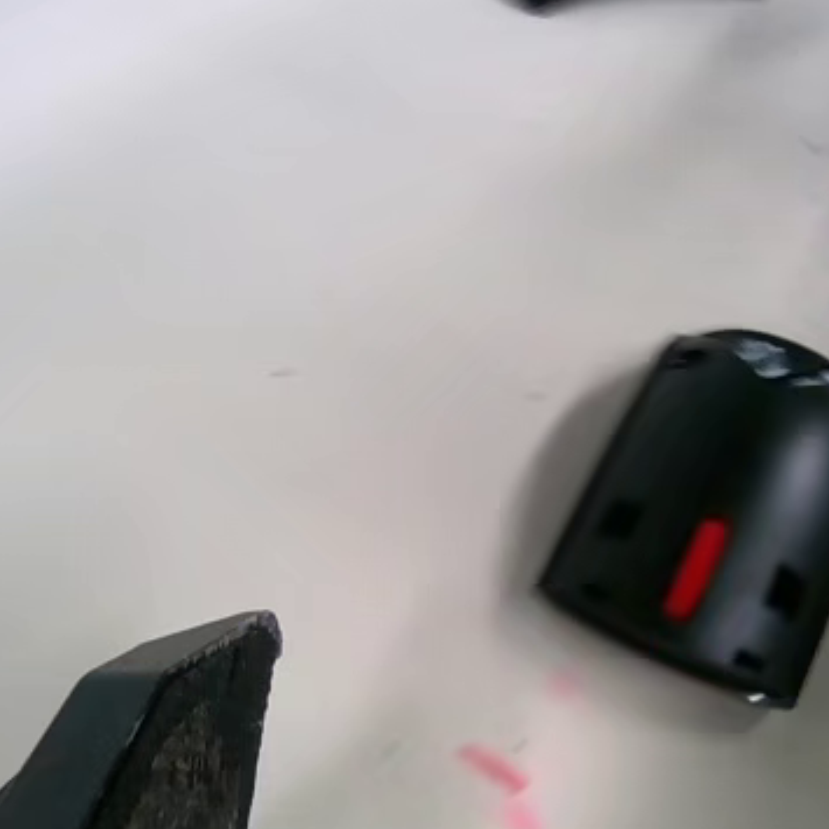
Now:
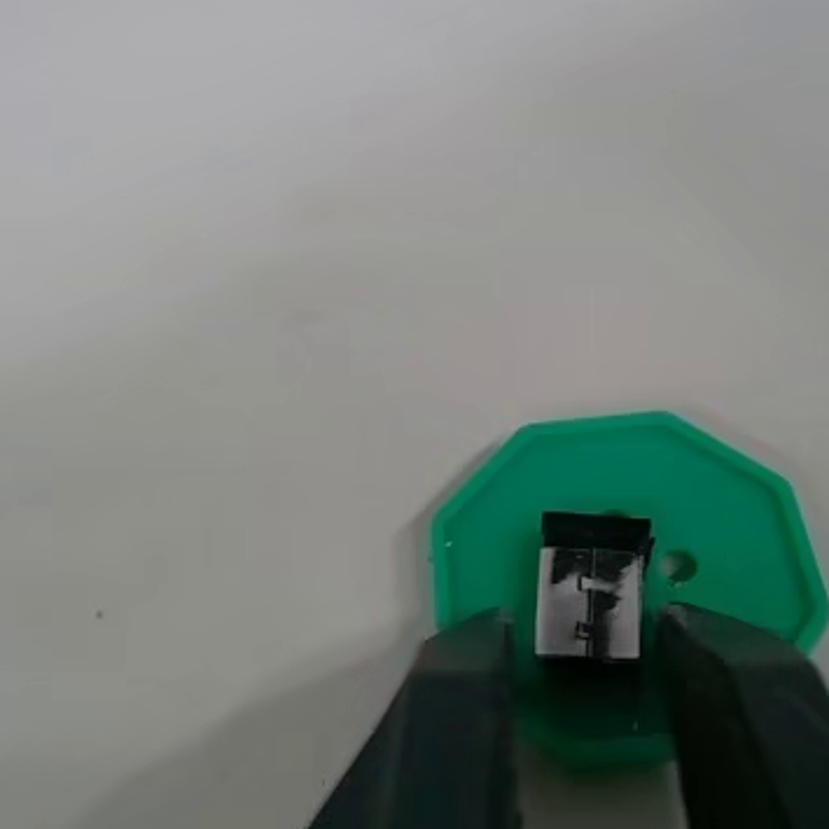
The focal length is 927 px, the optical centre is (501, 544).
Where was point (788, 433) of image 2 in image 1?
out of view
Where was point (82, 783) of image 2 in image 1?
out of view
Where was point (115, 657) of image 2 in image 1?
out of view
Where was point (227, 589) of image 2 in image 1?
out of view
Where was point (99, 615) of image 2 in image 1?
out of view
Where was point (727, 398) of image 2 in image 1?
out of view
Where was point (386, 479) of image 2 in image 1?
out of view
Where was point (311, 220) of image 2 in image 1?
out of view
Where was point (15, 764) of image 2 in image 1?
out of view
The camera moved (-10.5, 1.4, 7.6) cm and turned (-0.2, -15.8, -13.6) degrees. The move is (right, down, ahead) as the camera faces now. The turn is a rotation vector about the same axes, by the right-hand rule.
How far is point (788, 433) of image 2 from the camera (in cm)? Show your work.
In image 1: out of view, so can't triangulate
Estimated depth ≈ 12.4 cm
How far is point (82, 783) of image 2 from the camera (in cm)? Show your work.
In image 1: out of view, so can't triangulate
Estimated depth ≈ 10.0 cm
